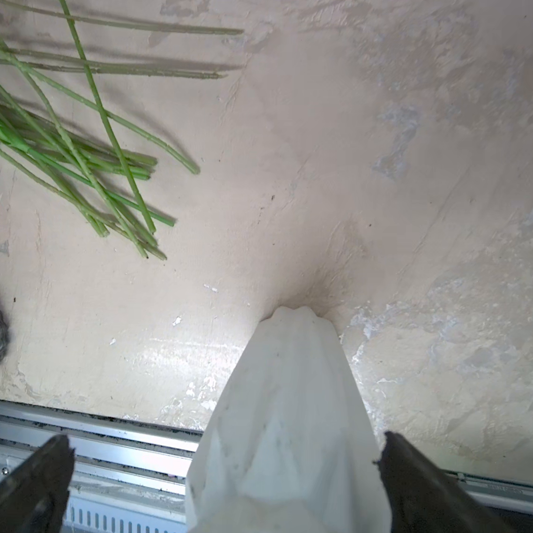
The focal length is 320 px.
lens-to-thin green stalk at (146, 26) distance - 0.305 meters.
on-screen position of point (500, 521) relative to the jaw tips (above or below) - Below.
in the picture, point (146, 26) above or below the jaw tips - Above.
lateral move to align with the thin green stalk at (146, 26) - Left by 0.074 meters.
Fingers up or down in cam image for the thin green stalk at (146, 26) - Up.
